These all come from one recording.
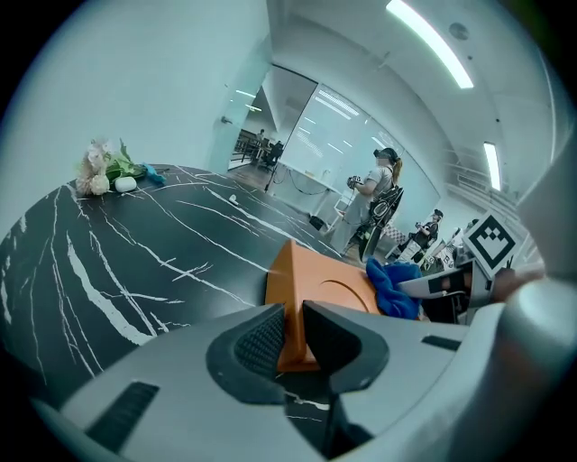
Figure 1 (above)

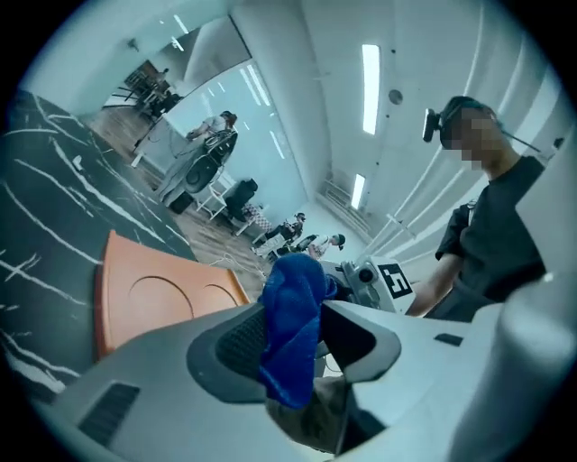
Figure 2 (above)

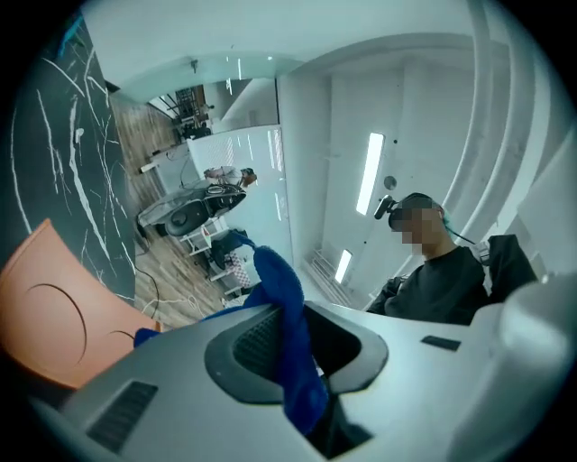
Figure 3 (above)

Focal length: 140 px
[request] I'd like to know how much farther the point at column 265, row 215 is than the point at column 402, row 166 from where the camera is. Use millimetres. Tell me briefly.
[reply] 1680 millimetres farther.
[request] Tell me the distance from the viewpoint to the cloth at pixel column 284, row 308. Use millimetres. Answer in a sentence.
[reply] I'd say 96 millimetres.
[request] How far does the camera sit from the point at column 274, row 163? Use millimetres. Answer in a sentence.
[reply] The camera is 2717 millimetres from the point at column 274, row 163.
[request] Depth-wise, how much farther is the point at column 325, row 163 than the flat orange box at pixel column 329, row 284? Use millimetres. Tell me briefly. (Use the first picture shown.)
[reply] 2330 millimetres.
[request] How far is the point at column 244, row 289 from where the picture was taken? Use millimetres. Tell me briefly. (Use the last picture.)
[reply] Estimated at 3525 millimetres.
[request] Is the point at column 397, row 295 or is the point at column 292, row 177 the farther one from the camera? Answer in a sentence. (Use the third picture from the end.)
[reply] The point at column 292, row 177 is the more distant one.
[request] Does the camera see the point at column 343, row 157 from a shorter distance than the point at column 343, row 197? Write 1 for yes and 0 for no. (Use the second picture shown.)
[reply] 1
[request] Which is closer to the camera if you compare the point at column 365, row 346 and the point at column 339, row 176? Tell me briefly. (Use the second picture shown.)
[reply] Going with the point at column 365, row 346.
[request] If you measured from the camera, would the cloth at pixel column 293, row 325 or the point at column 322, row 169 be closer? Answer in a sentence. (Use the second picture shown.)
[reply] The cloth at pixel column 293, row 325 is the nearer one.
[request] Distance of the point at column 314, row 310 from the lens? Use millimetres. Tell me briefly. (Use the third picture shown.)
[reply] Maybe 88 millimetres.
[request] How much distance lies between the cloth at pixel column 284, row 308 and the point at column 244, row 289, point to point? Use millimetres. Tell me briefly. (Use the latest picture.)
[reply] Best guess: 3946 millimetres.
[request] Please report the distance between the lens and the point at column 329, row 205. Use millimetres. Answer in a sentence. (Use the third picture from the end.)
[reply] The depth is 2696 millimetres.
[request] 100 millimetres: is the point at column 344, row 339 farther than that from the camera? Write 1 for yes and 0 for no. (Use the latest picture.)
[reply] 0
